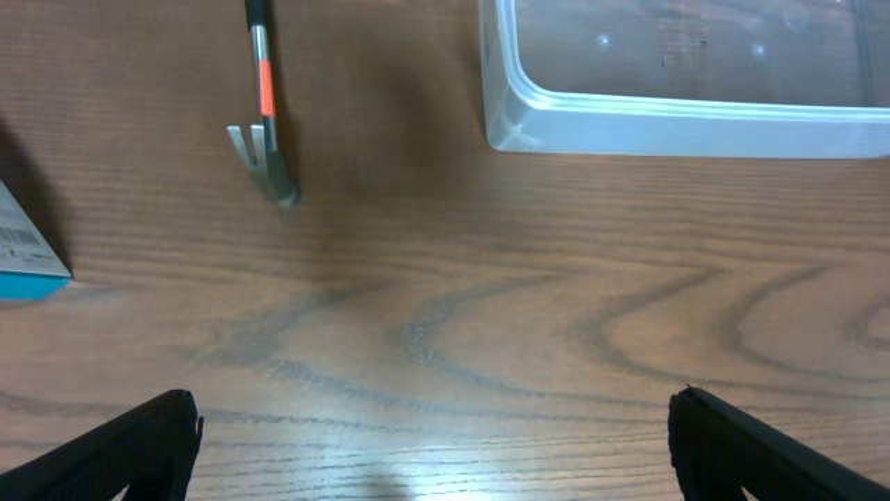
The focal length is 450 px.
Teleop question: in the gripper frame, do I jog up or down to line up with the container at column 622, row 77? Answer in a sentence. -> Go up.
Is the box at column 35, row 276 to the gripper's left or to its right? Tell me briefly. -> Left, I think.
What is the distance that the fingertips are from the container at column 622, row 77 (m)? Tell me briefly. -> Around 0.288 m, I'd say.
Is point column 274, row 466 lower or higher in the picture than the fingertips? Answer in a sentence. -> Point column 274, row 466 is lower in the picture.
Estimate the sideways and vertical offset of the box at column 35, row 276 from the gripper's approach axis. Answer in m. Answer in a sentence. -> Move 0.204 m left and 0.036 m down.
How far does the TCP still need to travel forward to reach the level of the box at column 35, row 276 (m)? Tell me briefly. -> Looks like 0.122 m.
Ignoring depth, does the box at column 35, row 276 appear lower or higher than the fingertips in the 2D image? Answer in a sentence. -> The box at column 35, row 276 is higher in the 2D image.
